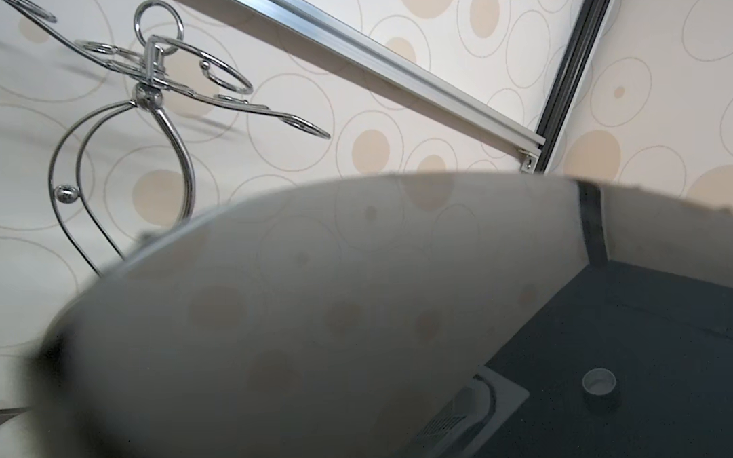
which one is more distant pixel x=561, y=42 or pixel x=133, y=49
Pixel x=561, y=42, I'd say.
Which sits further from the lens, pixel x=396, y=24 or pixel x=527, y=157?
Pixel x=527, y=157 lies farther out.
What's the 3D distance pixel x=246, y=127 to pixel x=527, y=157?
approx 46.2 centimeters
